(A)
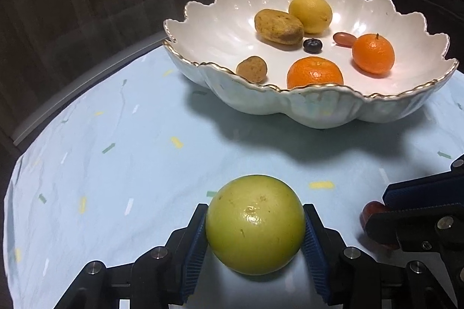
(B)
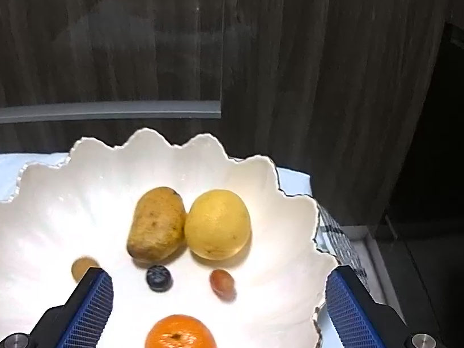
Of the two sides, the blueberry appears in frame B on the left.
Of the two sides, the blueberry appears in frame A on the right.
